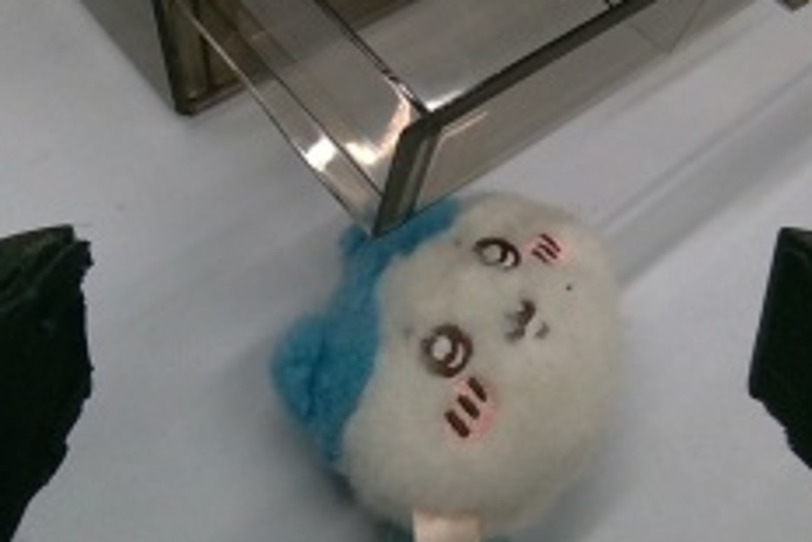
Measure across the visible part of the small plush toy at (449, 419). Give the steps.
Actual size ≈ 5.0 cm
Edge pixels: (329, 465), (614, 358)
Size in pixels = √((614 − 329)² + (465 − 358)²) = 304 px
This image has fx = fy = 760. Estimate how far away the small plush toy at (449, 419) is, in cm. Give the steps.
Depth = focal length × actual size ÷ size in pixels = 760 × 5.0 ÷ 304 = 12.5 cm
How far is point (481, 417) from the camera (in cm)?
11.8
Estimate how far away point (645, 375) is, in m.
0.157
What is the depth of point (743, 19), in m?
0.216
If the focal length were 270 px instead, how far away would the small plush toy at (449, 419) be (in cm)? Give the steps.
Depth = focal length × actual size ÷ size in pixels = 270 × 5.0 ÷ 304 = 4.4 cm
